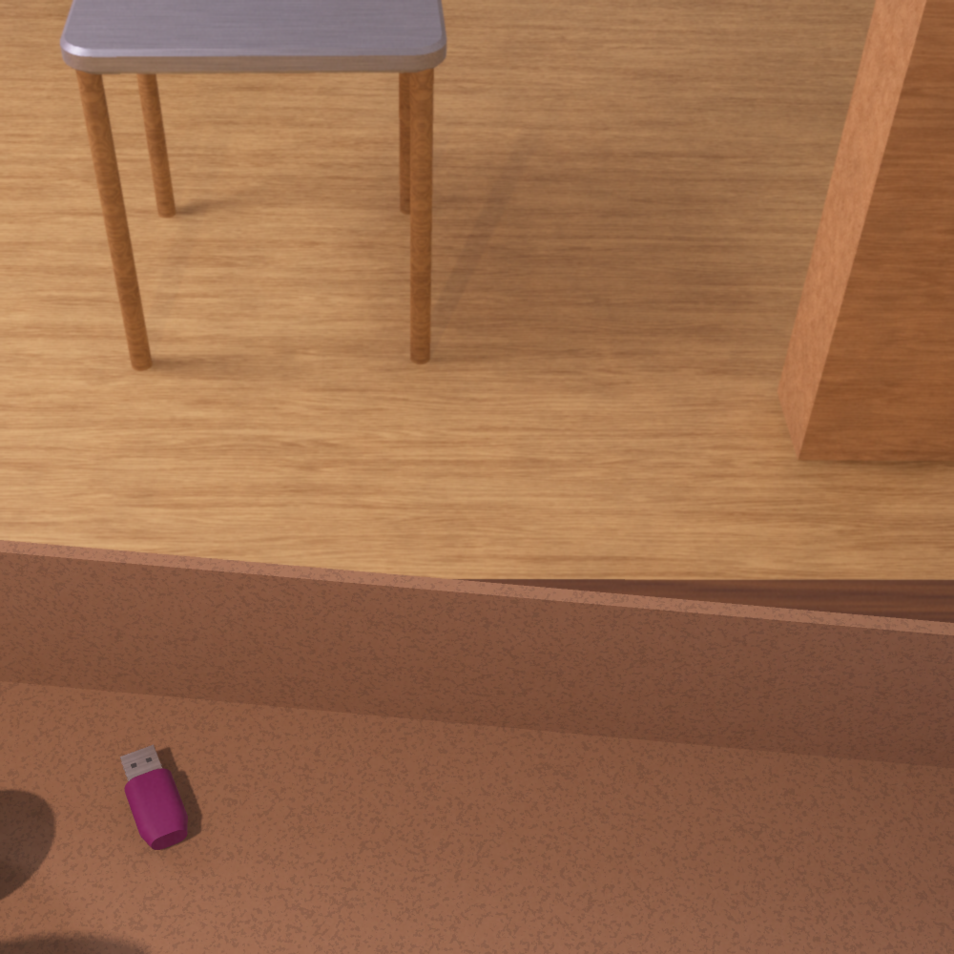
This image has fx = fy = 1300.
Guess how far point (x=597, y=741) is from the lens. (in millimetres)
472 mm from the camera.
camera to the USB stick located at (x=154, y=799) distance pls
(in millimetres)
The camera is 436 mm from the USB stick located at (x=154, y=799).
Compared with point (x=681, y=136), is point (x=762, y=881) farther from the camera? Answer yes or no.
No.
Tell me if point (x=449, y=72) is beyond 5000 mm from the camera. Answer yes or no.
No.
